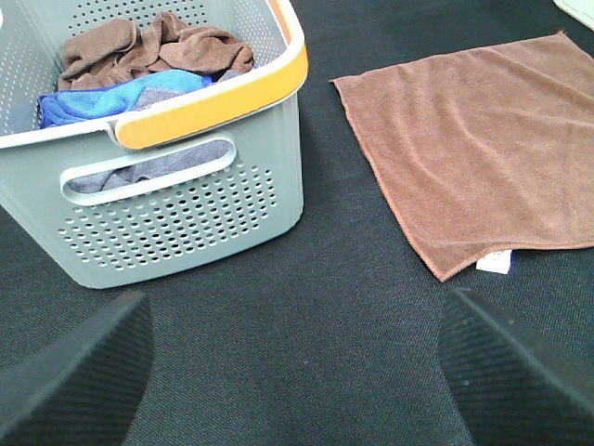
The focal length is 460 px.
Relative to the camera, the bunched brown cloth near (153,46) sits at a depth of 22.9 inches.
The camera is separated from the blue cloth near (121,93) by 19.8 inches.
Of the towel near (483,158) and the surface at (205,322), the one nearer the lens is the surface at (205,322).
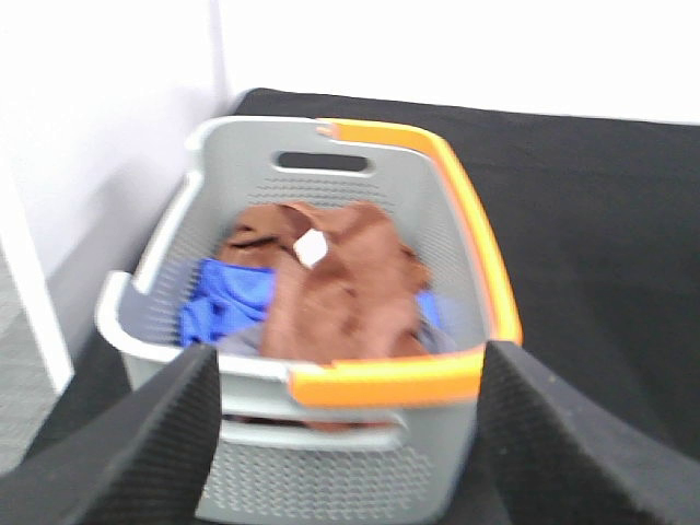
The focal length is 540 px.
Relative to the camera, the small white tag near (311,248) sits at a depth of 20.7 inches.
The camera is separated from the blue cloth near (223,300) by 20.1 inches.
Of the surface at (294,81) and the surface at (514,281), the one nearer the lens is the surface at (514,281).
